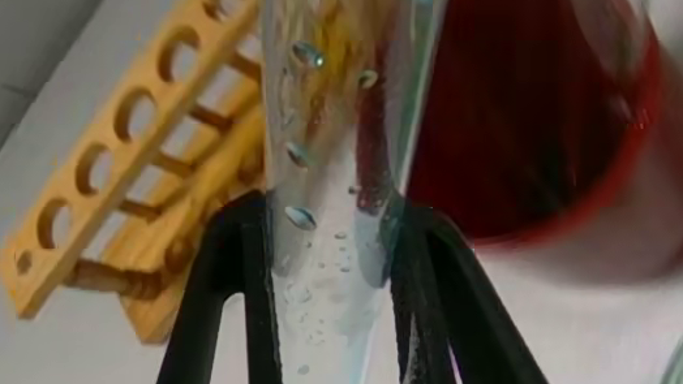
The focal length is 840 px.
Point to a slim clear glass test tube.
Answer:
(343, 116)

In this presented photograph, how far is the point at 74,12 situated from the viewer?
0.52m

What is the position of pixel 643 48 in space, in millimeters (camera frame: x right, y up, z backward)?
(71, 34, -211)

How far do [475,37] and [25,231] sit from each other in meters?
0.21

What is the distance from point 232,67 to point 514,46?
16.6 cm

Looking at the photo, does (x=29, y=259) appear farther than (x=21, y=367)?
No

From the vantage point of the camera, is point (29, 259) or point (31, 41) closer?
point (29, 259)

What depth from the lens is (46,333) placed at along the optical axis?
46.8 centimetres

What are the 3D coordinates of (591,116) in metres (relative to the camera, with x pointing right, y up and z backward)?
(0.074, 0.022, -0.263)

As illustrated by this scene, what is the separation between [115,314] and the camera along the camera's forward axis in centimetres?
43.6

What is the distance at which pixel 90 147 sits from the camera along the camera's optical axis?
0.34m

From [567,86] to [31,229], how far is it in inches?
8.69

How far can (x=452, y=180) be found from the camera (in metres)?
0.27

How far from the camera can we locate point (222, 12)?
315 mm

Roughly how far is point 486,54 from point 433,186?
0.137 ft

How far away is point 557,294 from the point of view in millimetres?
299

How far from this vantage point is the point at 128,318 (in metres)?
0.41

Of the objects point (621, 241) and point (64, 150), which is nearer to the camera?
point (621, 241)

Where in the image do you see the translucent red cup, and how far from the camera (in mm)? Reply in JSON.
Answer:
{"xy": [565, 130], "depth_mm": 270}
